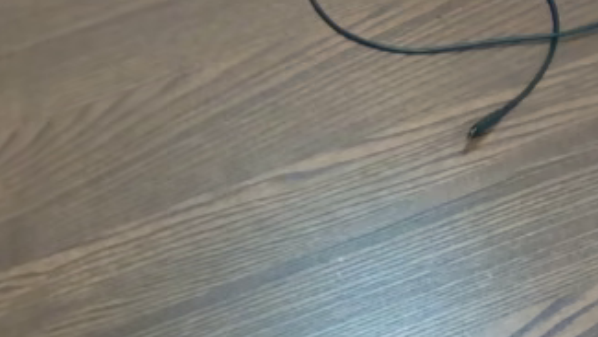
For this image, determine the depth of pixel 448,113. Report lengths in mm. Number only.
464
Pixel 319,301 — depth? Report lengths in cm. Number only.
39
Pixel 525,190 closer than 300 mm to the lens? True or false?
false
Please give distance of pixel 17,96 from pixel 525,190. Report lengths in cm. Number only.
41
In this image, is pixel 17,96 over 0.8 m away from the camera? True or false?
false
